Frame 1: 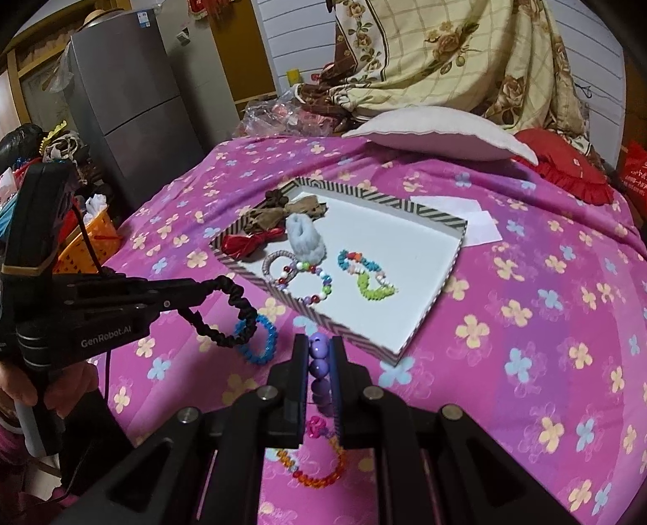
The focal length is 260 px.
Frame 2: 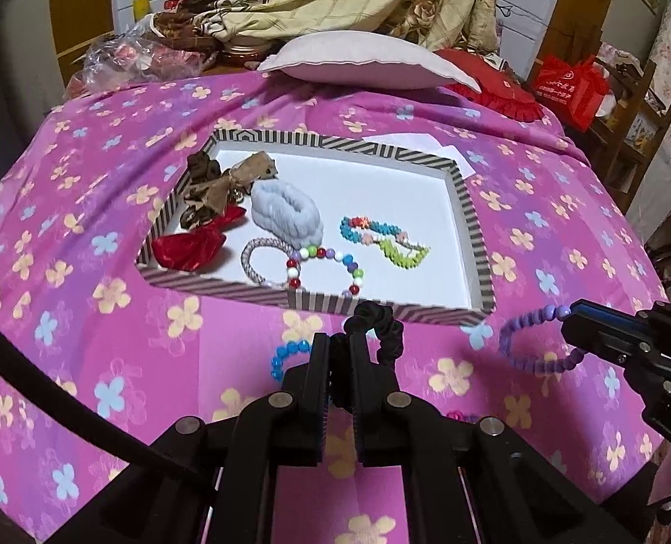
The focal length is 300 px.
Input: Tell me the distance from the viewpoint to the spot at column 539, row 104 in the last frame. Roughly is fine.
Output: Roughly 61 cm
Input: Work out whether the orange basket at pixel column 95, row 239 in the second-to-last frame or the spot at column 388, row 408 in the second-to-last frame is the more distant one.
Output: The orange basket at pixel column 95, row 239 in the second-to-last frame
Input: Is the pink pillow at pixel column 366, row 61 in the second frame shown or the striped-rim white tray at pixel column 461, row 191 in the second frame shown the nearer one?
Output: The striped-rim white tray
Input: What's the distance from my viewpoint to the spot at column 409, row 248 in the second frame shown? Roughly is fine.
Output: Roughly 31 cm
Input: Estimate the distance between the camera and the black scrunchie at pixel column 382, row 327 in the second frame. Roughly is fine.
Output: Roughly 15 cm
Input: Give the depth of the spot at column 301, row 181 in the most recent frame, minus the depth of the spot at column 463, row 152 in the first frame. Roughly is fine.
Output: -11 cm
